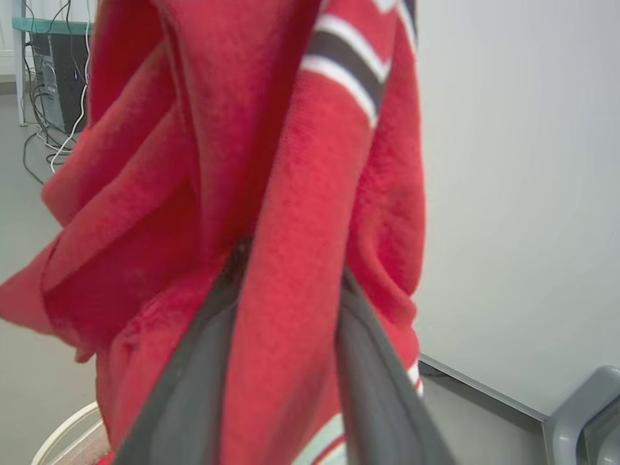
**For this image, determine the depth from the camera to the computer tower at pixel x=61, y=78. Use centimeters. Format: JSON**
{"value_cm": 122.0}

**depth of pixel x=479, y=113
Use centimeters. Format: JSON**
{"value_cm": 47.3}

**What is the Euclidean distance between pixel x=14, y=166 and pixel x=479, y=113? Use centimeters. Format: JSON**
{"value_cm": 154.6}

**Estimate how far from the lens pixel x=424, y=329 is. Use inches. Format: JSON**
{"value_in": 25.7}

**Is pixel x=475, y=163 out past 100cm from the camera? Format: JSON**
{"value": false}

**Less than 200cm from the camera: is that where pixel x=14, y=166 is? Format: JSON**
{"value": true}

